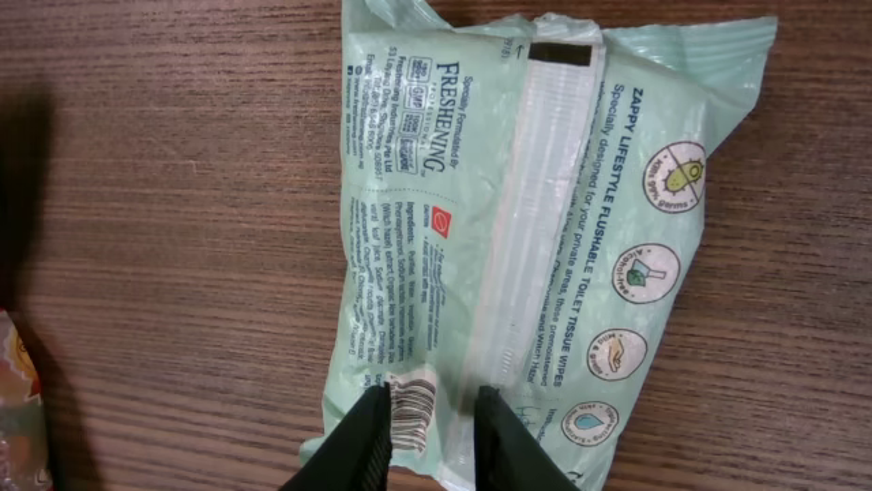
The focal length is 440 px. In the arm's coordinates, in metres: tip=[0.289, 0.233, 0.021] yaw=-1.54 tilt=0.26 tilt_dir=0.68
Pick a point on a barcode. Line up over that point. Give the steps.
Barcode: at (413, 394)
Spot straight below the gripper: (436, 386)
Gap right in the image ~ -0.006 m
Gap up in the image ~ -0.004 m
Image right, in the arm's axes = (cos(yaw), sin(yaw)) = (cos(-1.54), sin(-1.54)) = (0.031, -1.000)
Image up, in the arm's axes = (-sin(yaw), cos(yaw)) = (1.000, 0.031)
Move = gap right * image right + gap up * image up = -0.006 * (0.031, -1.000) + (-0.004) * (1.000, 0.031) = (-0.004, 0.006) m
New position = tip + move = (0.289, 0.233) + (-0.004, 0.006) = (0.285, 0.239) m
Distance to move = sqrt((-0.004)**2 + 0.006**2) = 0.007 m
Lined up before moving (within 0.02 m)? 0.007 < 0.02, so yes
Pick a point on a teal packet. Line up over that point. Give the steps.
Teal packet: at (534, 130)
Spot straight below the gripper: (436, 386)
Gap right in the image ~ 0.019 m
Gap up in the image ~ 0.057 m
Image right, in the arm's axes = (cos(yaw), sin(yaw)) = (cos(-1.54), sin(-1.54)) = (0.031, -1.000)
Image up, in the arm's axes = (-sin(yaw), cos(yaw)) = (1.000, 0.031)
Move = gap right * image right + gap up * image up = 0.019 * (0.031, -1.000) + 0.057 * (1.000, 0.031) = (0.058, -0.017) m
New position = tip + move = (0.289, 0.233) + (0.058, -0.017) = (0.347, 0.216) m
Distance to move = sqrt(0.058**2 + (-0.017)**2) = 0.060 m
Lined up before moving (within 0.02 m)? 0.060 >= 0.02, so no
